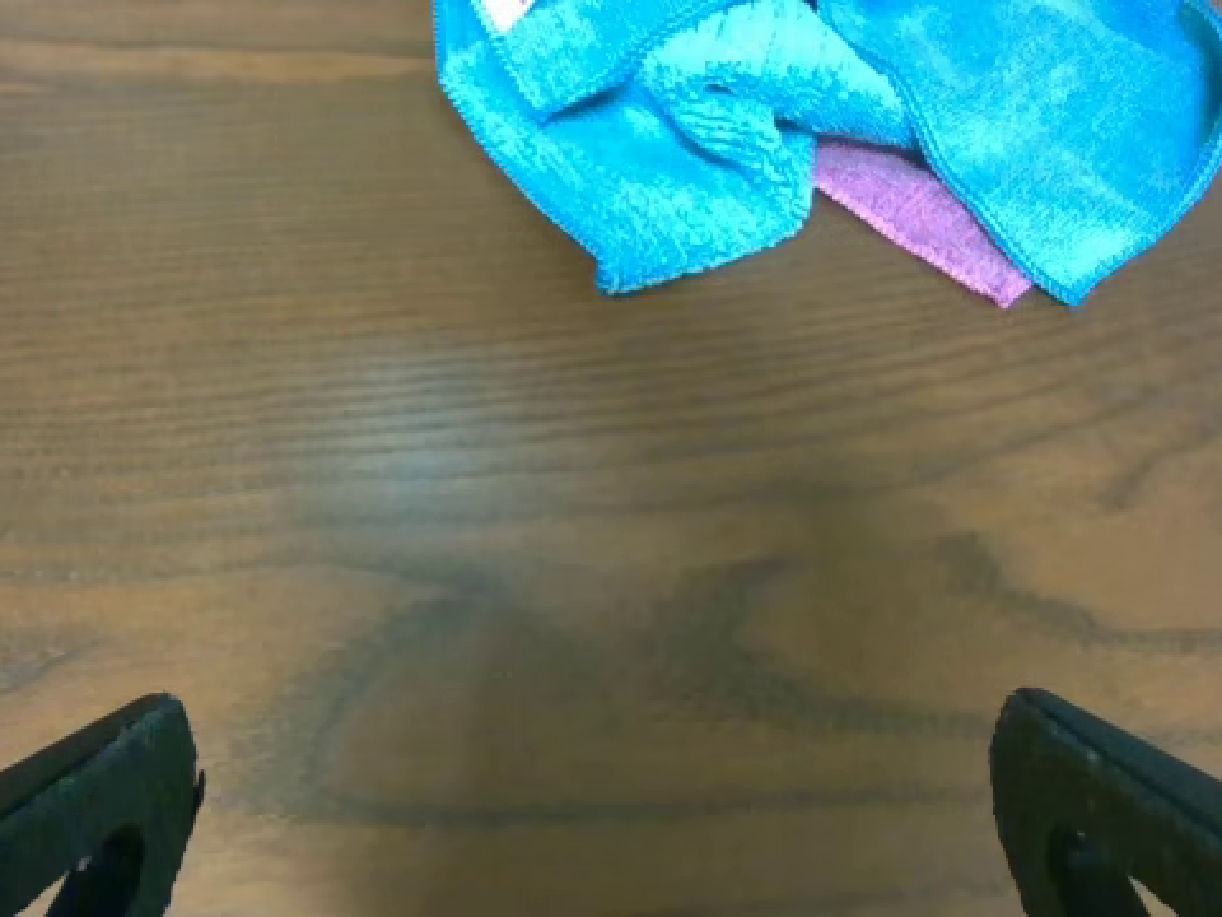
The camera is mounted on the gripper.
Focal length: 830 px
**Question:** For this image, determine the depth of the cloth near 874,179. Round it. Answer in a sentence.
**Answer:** From where the picture was taken, the cloth near 874,179 is about 27 centimeters away.

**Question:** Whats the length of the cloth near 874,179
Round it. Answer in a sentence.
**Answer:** The object referred to as the cloth near 874,179 is roughly 8 centimeters long.

